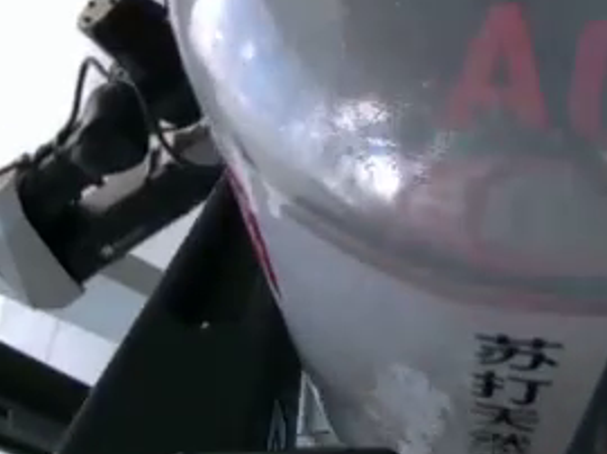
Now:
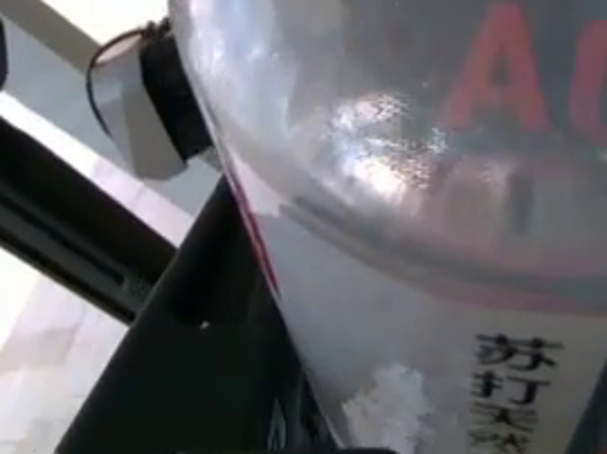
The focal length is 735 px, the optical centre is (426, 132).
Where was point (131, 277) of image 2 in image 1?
[6, 405]
